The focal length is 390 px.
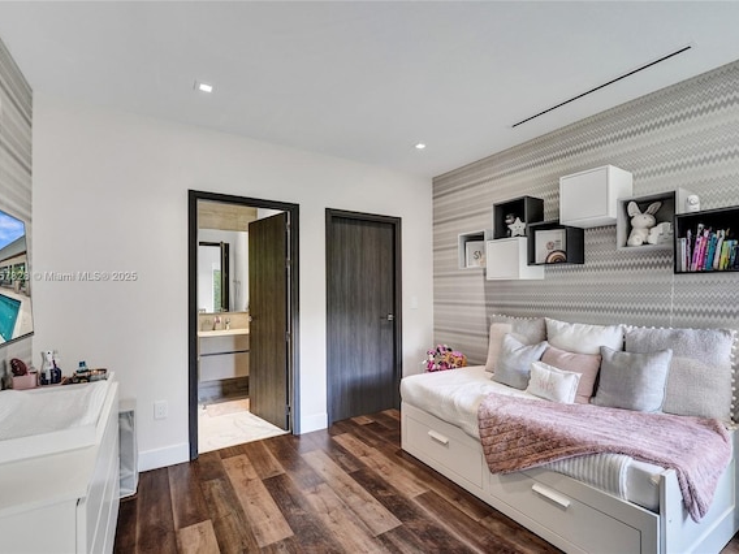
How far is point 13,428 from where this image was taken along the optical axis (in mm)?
1637

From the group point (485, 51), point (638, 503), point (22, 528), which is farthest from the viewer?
point (485, 51)

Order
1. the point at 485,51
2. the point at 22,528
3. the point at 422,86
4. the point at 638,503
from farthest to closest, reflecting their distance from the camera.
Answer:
the point at 422,86 → the point at 485,51 → the point at 638,503 → the point at 22,528

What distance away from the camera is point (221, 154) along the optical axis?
328cm

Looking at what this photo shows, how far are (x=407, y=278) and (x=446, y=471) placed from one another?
6.91ft

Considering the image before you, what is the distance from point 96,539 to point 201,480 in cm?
139

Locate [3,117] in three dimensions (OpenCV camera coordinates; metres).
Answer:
(-1.92, -0.84, 2.16)

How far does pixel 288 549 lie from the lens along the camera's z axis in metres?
2.01

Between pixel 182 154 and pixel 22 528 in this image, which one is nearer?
pixel 22 528

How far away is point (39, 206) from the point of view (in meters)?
2.65

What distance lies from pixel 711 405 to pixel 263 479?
2.78m

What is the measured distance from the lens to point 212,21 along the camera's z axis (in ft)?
6.32

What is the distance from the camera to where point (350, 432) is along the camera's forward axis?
360 centimetres

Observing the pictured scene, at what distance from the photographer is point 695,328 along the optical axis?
233 centimetres

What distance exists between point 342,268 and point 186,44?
2.27 m

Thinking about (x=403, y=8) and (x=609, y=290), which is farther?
(x=609, y=290)

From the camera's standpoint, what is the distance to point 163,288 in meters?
3.02

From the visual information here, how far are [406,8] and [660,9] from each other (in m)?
1.19

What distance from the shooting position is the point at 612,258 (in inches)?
110

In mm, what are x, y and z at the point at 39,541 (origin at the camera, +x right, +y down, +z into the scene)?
(-919, 740, 1140)

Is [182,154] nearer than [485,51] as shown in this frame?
No

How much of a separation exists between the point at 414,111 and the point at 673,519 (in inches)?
108

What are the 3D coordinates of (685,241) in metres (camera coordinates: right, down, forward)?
(1.87, -0.21, 2.24)
